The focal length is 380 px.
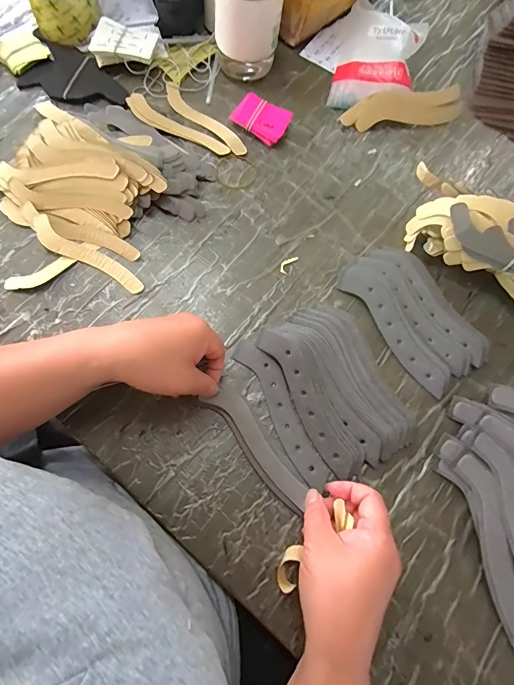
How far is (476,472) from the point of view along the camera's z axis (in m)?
0.383

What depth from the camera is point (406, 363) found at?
42.3cm

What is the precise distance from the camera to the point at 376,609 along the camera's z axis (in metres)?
0.298

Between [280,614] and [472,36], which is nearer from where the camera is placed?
[280,614]

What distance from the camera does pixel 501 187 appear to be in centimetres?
49.8

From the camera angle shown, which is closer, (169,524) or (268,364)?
(169,524)

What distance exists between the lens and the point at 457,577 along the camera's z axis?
1.238 ft

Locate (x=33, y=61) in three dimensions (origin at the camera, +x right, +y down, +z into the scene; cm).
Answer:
(-29.8, -37.4, 45.9)

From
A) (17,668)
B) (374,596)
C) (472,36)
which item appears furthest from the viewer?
(472,36)

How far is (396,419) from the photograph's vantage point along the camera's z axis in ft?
1.303

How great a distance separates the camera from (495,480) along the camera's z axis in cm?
38.2

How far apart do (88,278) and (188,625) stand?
32.6 centimetres

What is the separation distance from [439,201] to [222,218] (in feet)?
0.796

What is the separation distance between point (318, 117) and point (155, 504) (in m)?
0.503

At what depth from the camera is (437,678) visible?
1.163 feet

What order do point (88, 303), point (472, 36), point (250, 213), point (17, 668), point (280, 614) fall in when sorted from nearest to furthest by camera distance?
point (17, 668)
point (280, 614)
point (88, 303)
point (250, 213)
point (472, 36)

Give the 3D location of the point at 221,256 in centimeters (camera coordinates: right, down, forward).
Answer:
(-4.2, -10.1, 43.4)

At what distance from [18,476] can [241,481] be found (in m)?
0.194

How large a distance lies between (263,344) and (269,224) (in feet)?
0.502

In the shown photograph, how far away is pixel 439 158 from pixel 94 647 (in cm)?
58.9

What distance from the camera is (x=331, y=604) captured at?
0.295m

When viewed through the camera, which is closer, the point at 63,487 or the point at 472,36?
the point at 63,487

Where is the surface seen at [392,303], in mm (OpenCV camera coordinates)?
(147, -45, 428)
